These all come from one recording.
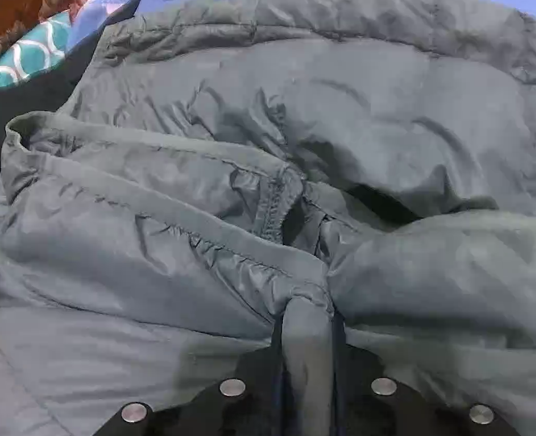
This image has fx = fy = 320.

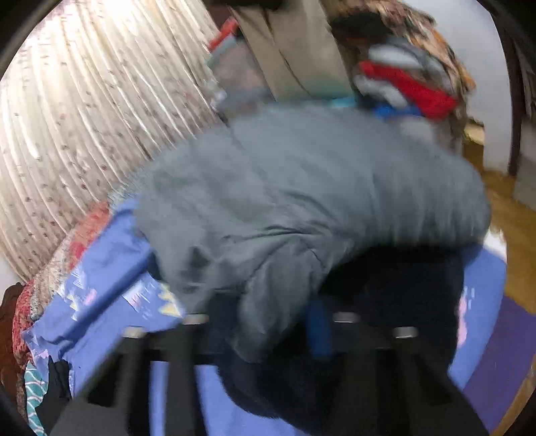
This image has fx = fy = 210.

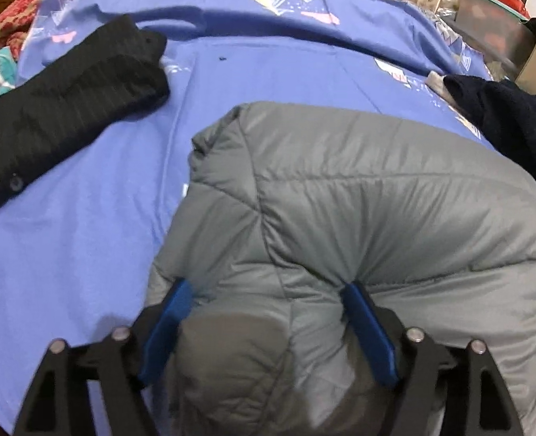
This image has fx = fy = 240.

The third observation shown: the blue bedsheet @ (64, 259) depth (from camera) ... 12.1 centimeters
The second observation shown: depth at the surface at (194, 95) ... 95.3 centimeters
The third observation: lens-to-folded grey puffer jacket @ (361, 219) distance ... 11.0 centimeters
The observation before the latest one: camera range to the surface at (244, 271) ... 9.7 centimeters
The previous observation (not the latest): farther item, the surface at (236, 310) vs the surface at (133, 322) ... the surface at (133, 322)
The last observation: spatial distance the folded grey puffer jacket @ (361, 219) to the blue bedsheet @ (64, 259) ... 18.2 centimeters
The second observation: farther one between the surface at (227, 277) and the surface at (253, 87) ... the surface at (253, 87)
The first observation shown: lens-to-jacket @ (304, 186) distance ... 12.0 centimeters
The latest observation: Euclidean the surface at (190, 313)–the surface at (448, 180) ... 15.4 centimeters
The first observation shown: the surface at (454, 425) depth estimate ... 5.1 centimeters
